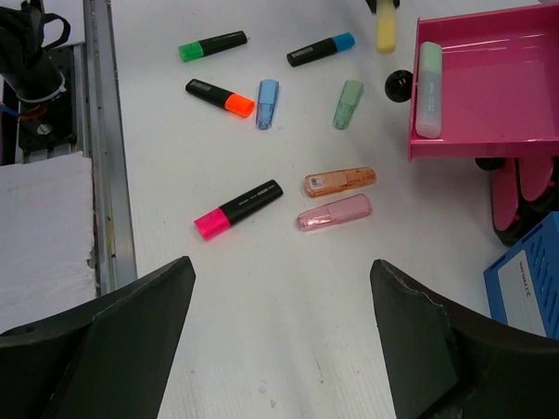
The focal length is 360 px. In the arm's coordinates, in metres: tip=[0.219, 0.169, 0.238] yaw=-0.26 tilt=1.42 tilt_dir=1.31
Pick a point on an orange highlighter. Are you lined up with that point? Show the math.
Orange highlighter: at (320, 184)
Going straight down, the gripper lands at: (287, 365)
Gap right in the image ≈ 0.035 m
Gap up in the image ≈ 0.196 m
Image right, in the arm's axes = (cos(yaw), sin(yaw)) = (cos(-0.26), sin(-0.26)) = (0.966, -0.257)
Image up, in the arm's axes = (-sin(yaw), cos(yaw)) = (0.257, 0.966)
Move = gap right * image right + gap up * image up = 0.035 * (0.966, -0.257) + 0.196 * (0.257, 0.966) = (0.084, 0.180) m
Goal = tip + move = (0.219, 0.169) + (0.084, 0.180) = (0.303, 0.349) m
Distance to move = sqrt(0.084^2 + 0.180^2) = 0.199 m
Lined up (within 0.02 m)? 0.199 >= 0.02, so no
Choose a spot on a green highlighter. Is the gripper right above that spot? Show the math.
Green highlighter: at (350, 95)
Going straight down, the gripper lands at: (287, 365)
Gap right in the image ≈ 0.080 m
Gap up in the image ≈ 0.344 m
Image right, in the arm's axes = (cos(yaw), sin(yaw)) = (cos(-0.26), sin(-0.26)) = (0.966, -0.257)
Image up, in the arm's axes = (-sin(yaw), cos(yaw)) = (0.257, 0.966)
Move = gap right * image right + gap up * image up = 0.080 * (0.966, -0.257) + 0.344 * (0.257, 0.966) = (0.166, 0.312) m
Goal = tip + move = (0.219, 0.169) + (0.166, 0.312) = (0.385, 0.481) m
Distance to move = sqrt(0.166^2 + 0.312^2) = 0.353 m
Lined up (within 0.02 m)? 0.353 >= 0.02, so no
